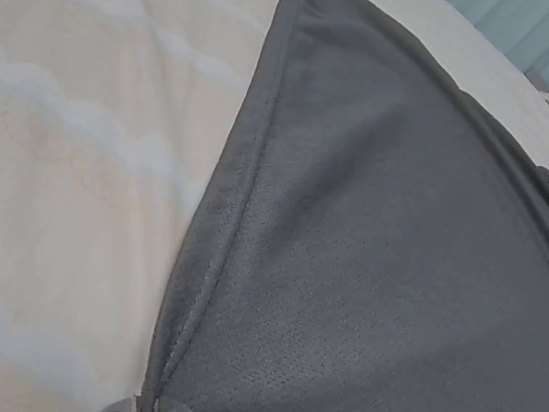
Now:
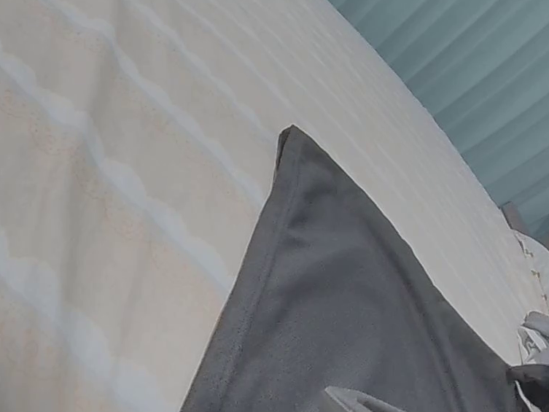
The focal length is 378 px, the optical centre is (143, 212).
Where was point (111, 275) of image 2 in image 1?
[174, 14]
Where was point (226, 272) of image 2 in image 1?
[258, 26]
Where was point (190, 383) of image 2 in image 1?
[252, 75]
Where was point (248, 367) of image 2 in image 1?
[294, 75]
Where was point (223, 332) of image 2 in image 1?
[267, 53]
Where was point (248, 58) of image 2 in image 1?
out of view
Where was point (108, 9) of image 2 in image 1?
out of view
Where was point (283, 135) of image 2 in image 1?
out of view
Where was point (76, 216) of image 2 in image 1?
out of view
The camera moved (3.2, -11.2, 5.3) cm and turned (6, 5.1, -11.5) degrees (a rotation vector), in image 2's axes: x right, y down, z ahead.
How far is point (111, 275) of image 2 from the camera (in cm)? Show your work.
In image 1: (174, 14)
Lens distortion: too large to triangulate
Depth ≈ 15.5 cm
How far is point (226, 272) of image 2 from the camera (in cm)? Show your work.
In image 1: (258, 26)
Lens distortion: too large to triangulate
Depth ≈ 19.0 cm
